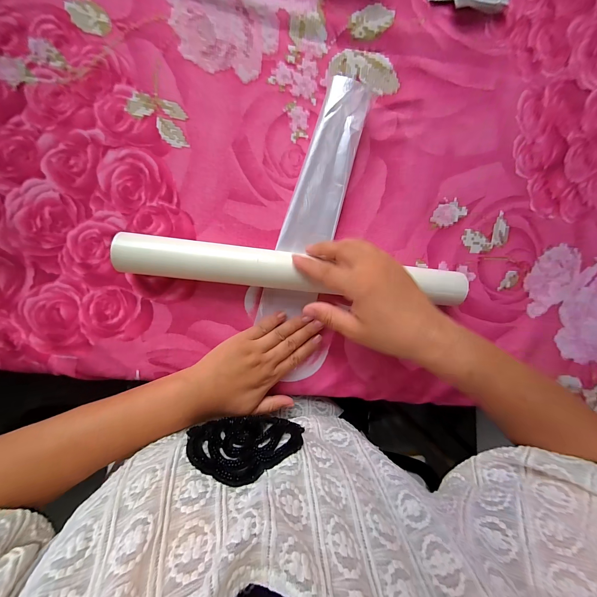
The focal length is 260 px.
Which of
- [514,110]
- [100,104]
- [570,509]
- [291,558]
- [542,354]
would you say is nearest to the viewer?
[291,558]

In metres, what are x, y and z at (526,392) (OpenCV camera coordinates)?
(0.192, 0.079, 0.222)

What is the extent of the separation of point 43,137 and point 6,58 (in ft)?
0.237

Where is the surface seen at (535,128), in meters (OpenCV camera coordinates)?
(0.278, -0.200, 0.310)

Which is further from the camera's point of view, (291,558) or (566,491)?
(566,491)

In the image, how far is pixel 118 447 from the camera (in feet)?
0.742

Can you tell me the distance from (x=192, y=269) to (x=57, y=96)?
0.691 feet

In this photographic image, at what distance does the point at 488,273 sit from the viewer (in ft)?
1.065

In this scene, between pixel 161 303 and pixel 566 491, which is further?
pixel 161 303

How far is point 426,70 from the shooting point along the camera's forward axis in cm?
29.3

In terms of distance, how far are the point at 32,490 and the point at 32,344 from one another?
151 millimetres

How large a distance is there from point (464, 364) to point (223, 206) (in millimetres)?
270

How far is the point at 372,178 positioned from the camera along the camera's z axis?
30.0cm

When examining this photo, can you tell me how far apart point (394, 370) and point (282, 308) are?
0.157 metres

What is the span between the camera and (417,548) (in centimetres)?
17.9

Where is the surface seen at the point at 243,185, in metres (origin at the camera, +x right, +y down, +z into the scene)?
(-0.060, -0.122, 0.285)

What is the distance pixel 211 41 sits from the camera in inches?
10.54

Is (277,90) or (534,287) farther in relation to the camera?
(534,287)

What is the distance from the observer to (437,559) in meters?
0.170

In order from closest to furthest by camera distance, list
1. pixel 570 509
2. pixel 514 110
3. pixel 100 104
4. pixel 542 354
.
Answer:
pixel 570 509
pixel 100 104
pixel 514 110
pixel 542 354

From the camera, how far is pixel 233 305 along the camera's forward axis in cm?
29.8

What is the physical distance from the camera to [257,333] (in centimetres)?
28.9

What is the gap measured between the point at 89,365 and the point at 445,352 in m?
0.357
